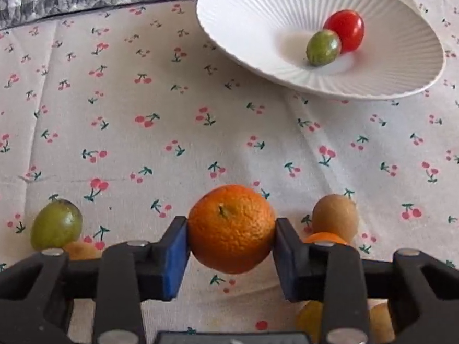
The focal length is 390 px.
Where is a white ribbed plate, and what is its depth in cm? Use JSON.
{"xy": [261, 15], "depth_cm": 35.2}
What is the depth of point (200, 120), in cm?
28.0
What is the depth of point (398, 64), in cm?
30.3
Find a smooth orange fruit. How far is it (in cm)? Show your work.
Position in the image: (232, 220)
Endpoints: (231, 185), (231, 273)
Apparent size = 273 - 185 = 88 px
Real size ≈ 3.3 cm
Depth = focal length · real size / apparent size = 390 · 3.3 / 88 = 14.6 cm
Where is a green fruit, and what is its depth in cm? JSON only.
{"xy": [58, 225], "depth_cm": 19.1}
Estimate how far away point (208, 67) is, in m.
0.321
